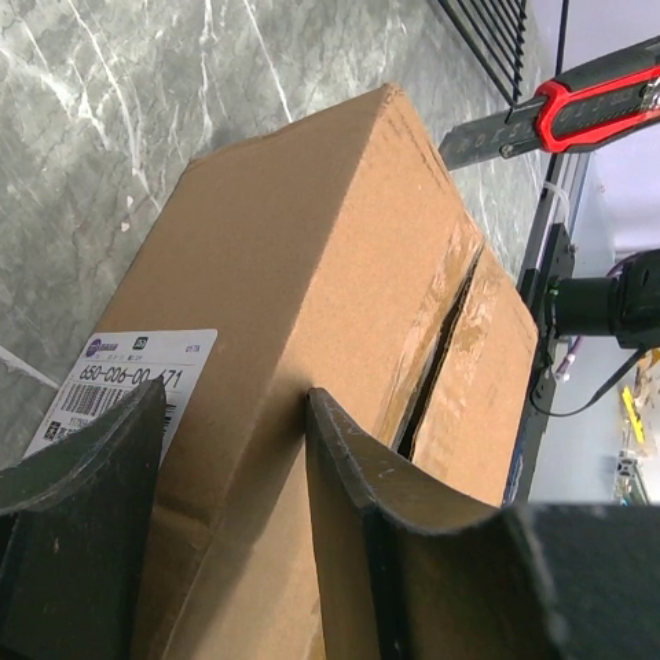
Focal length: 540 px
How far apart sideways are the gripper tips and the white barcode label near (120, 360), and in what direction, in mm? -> It's 41 millimetres left.
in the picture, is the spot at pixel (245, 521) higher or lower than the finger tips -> In the picture, the spot at pixel (245, 521) appears lower than the finger tips.
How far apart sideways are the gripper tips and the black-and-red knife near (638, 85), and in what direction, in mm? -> It's 147 millimetres right.
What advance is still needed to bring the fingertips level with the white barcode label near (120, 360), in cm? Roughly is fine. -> Still 3 centimetres.
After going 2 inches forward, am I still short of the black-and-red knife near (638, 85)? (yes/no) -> yes
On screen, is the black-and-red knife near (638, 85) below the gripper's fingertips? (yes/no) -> No.
